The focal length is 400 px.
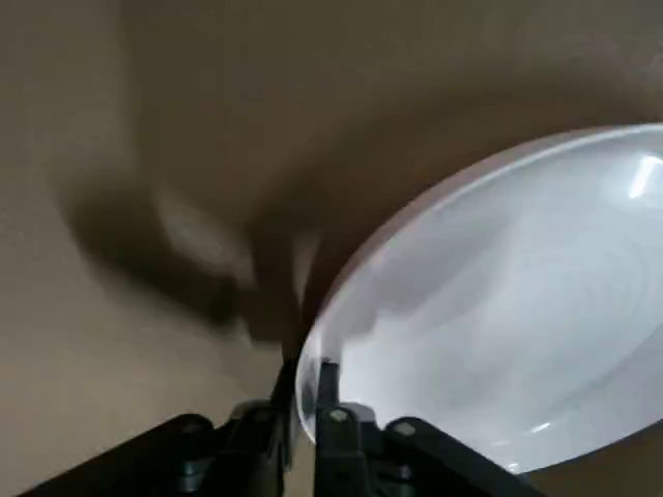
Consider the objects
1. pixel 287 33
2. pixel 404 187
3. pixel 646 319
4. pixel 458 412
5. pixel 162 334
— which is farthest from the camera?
pixel 458 412

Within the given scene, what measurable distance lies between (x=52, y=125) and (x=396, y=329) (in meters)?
0.124

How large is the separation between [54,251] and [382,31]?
11.2 cm

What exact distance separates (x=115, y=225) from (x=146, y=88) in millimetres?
42

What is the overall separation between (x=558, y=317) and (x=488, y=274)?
0.046m

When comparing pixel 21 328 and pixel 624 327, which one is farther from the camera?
pixel 624 327

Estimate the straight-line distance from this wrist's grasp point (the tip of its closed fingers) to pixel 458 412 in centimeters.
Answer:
8.6

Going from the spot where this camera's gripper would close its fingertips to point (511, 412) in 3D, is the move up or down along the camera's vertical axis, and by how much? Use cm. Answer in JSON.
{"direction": "down", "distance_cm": 3.0}

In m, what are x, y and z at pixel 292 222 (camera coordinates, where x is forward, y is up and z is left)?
(0.125, 0.010, 0.013)

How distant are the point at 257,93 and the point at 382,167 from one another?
41 millimetres

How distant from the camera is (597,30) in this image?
0.341 ft

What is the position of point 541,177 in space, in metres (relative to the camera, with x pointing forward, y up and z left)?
(0.117, 0.022, -0.061)

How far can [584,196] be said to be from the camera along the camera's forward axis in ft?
0.407

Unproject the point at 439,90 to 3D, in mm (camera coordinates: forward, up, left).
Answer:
(107, 44, -28)

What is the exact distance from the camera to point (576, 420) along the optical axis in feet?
0.676

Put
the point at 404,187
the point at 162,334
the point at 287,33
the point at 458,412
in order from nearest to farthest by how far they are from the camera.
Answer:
the point at 287,33 < the point at 404,187 < the point at 162,334 < the point at 458,412

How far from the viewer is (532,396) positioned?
0.198 m

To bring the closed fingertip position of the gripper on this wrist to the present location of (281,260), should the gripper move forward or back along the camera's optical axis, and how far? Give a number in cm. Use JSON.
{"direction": "back", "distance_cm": 2.2}

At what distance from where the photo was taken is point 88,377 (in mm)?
156

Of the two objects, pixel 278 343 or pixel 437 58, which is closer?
pixel 437 58

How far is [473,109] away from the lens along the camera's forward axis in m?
0.111

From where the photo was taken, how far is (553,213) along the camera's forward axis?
12.8cm

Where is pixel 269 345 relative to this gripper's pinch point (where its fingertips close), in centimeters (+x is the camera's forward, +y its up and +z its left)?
(0.3, 1.5, 1.7)

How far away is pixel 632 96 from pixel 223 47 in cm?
11.5

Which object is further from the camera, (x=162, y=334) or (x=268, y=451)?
(x=162, y=334)

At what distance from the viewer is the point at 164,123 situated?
0.336 feet

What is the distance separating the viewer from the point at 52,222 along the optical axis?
0.375 ft
